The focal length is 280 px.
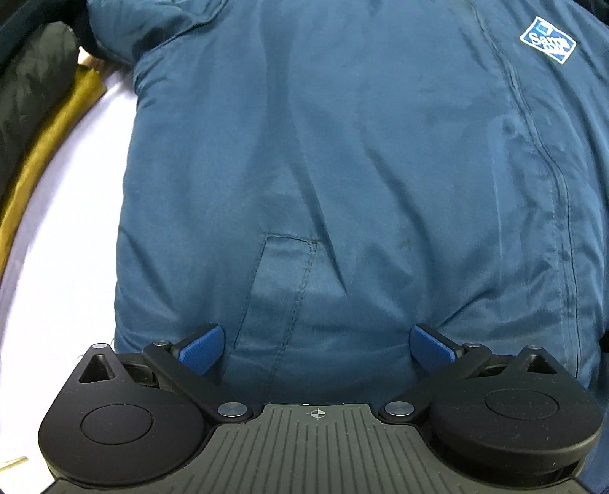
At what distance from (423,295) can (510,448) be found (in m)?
0.087

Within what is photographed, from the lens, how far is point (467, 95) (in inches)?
5.32

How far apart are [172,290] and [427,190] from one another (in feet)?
0.427

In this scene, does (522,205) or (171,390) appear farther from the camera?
(522,205)

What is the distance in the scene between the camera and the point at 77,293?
0.155 metres

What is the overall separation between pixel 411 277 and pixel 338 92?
10.4 cm

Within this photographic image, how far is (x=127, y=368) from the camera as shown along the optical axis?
3.06 inches

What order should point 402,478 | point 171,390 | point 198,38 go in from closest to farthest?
point 402,478 < point 171,390 < point 198,38

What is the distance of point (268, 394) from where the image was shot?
0.383ft

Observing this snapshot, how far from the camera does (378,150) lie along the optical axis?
5.11 inches

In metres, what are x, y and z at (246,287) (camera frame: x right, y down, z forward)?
(-0.029, 0.012, 0.122)

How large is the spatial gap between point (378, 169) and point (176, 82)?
0.142 meters

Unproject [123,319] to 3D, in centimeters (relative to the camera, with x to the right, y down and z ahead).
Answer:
(-10.1, 3.2, 12.5)

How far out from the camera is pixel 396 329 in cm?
11.8

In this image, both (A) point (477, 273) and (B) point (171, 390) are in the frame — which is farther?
(A) point (477, 273)

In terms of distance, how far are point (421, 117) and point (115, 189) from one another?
0.204m

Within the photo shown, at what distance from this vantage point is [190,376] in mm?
75

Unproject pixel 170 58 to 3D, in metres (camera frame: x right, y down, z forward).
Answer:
(-0.103, -0.144, 0.148)

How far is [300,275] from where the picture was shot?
12.1 cm

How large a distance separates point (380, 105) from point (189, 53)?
0.456ft

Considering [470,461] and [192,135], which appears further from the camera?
[192,135]

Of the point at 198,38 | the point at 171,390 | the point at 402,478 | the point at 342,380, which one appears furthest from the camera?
the point at 198,38

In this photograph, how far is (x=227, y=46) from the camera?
0.147 meters
